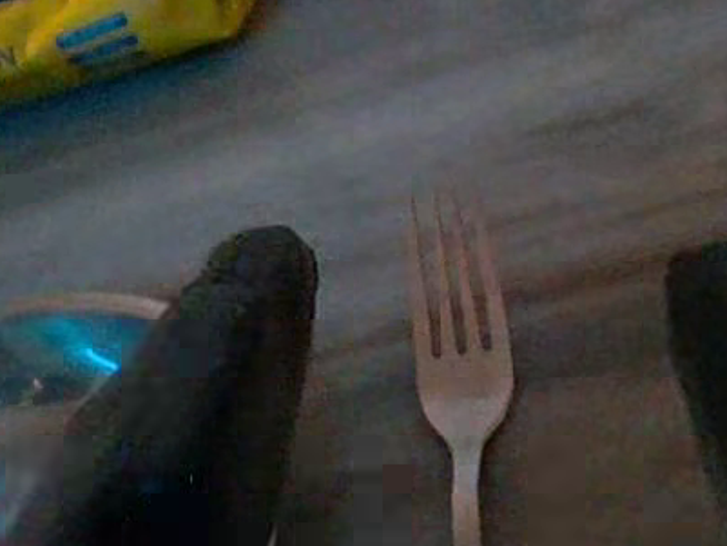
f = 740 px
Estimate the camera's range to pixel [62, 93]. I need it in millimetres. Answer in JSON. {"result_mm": 351}
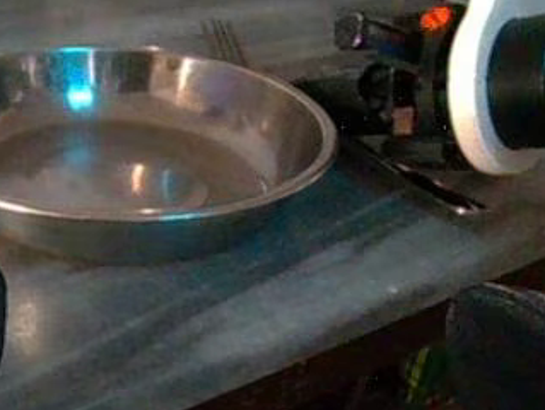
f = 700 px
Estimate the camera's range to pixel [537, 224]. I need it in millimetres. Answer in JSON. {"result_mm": 291}
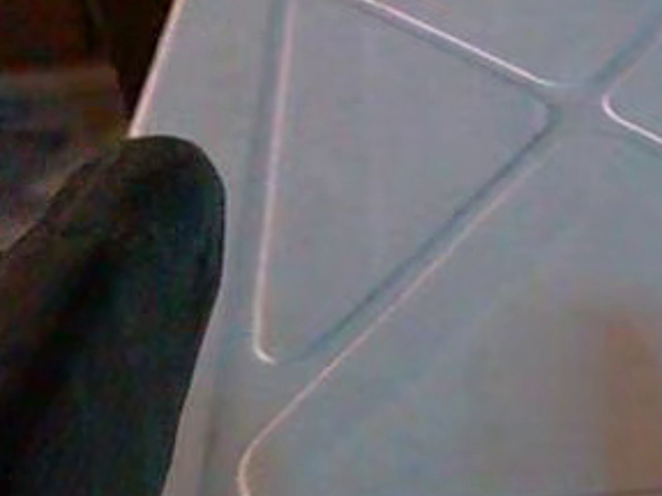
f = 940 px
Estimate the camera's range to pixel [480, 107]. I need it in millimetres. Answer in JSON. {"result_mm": 196}
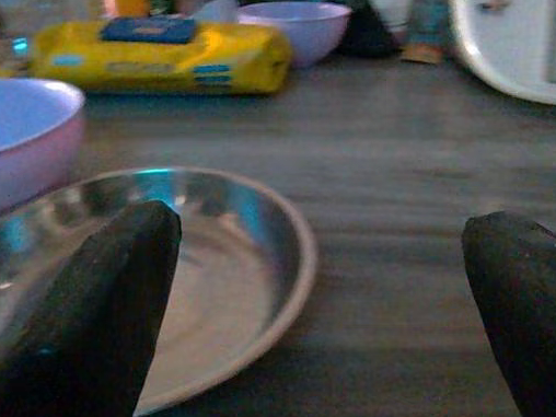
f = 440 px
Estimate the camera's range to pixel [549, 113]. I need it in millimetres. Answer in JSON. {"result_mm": 390}
